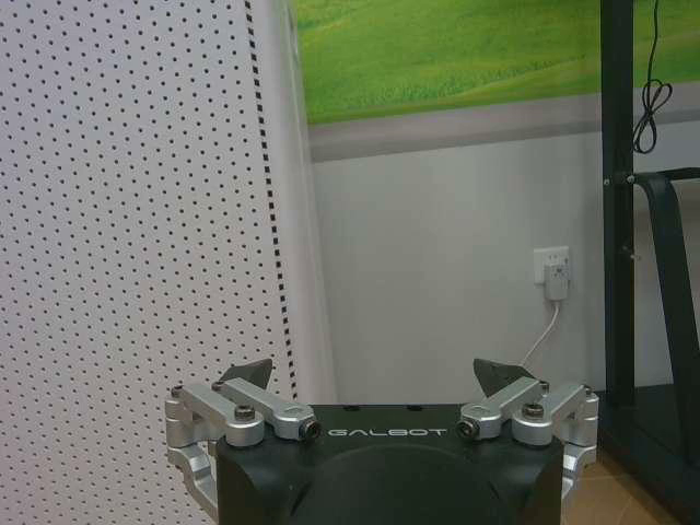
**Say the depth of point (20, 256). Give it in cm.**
Its depth is about 51 centimeters.

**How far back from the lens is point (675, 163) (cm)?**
The camera is 99 centimeters from point (675, 163).

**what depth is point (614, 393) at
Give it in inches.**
It's about 37 inches away.

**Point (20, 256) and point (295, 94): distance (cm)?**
41 centimeters

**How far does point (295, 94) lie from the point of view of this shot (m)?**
That's 0.61 meters.

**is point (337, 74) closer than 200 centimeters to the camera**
Yes.

